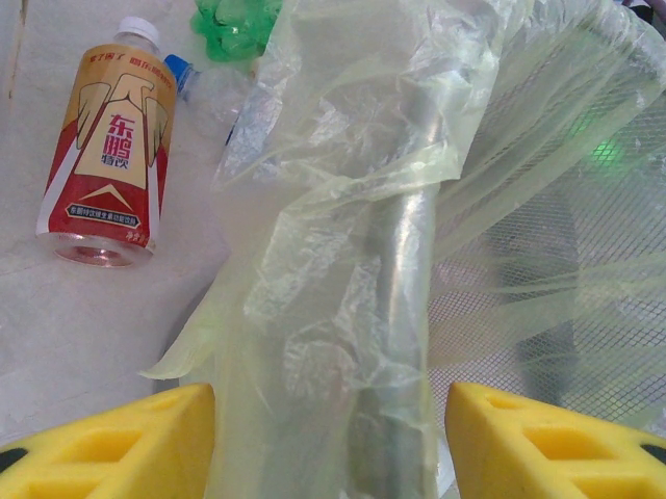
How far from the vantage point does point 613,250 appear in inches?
9.24

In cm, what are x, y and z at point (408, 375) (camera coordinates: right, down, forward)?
(1.4, 2.1, 6.9)

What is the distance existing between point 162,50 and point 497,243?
32.2 cm

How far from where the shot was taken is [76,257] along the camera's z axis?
0.27m

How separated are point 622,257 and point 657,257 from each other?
15mm

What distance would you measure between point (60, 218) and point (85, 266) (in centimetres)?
6.6

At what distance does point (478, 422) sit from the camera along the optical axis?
7.4 centimetres

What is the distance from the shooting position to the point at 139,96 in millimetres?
267

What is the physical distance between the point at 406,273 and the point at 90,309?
270 millimetres

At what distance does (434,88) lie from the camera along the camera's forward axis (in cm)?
8.9

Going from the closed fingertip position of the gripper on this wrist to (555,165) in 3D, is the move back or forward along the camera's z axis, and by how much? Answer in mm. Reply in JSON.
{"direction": "forward", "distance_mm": 129}

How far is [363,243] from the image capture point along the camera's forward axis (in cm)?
8.0

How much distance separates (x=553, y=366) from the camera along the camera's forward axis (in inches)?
10.15

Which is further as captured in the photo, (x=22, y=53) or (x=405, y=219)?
(x=22, y=53)

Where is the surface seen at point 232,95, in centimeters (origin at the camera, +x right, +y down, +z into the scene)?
(-8.8, -14.6, 38.1)

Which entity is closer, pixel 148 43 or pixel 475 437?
pixel 475 437

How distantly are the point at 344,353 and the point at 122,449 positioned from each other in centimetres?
4.2

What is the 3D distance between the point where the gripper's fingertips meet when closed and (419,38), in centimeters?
8.6

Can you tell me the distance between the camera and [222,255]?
33.8cm

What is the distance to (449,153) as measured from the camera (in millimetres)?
89

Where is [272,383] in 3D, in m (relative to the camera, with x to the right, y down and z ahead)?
(-0.010, 0.025, 0.078)

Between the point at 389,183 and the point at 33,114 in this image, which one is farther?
the point at 33,114

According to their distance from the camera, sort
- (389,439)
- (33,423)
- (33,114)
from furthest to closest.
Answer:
(33,114)
(33,423)
(389,439)

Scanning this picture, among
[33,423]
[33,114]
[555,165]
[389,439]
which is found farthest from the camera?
[33,114]

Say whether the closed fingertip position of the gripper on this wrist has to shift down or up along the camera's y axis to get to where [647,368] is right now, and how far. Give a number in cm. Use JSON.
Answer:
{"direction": "down", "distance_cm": 3.1}

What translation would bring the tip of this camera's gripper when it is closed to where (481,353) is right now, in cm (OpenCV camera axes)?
(11.0, 3.9, 19.9)
